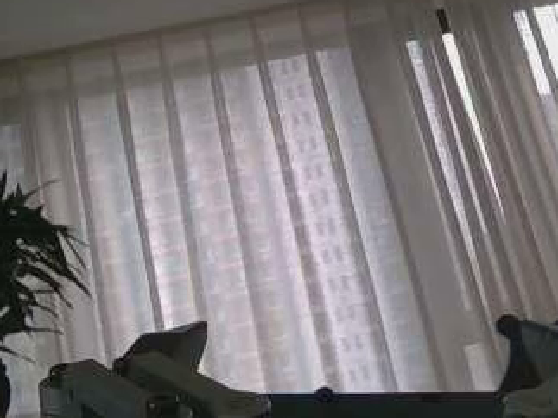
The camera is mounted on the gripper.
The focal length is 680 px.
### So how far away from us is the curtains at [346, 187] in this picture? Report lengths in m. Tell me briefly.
2.6 m or so.

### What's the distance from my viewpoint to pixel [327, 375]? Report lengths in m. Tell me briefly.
Approximately 2.4 m.

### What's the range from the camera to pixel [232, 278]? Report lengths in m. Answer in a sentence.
It's about 2.5 m away.

